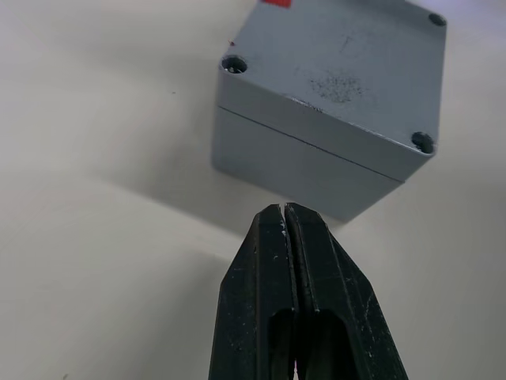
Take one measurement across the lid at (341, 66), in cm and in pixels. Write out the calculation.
Actual span ~ 7.7 cm
Edge pixels: (243, 27), (438, 105)
Apparent span = sqrt((438 - 243)**2 + (105 - 27)**2) = 210 px
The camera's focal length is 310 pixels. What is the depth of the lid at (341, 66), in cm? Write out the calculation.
Depth = focal length * actual span / apparent span = 310 * 7.7 / 210 = 11.4 cm
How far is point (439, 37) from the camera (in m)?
0.135
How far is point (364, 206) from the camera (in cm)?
13.2
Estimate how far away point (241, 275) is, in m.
0.064
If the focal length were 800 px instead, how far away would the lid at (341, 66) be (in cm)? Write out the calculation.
Depth = focal length * actual span / apparent span = 800 * 7.7 / 210 = 29.3 cm
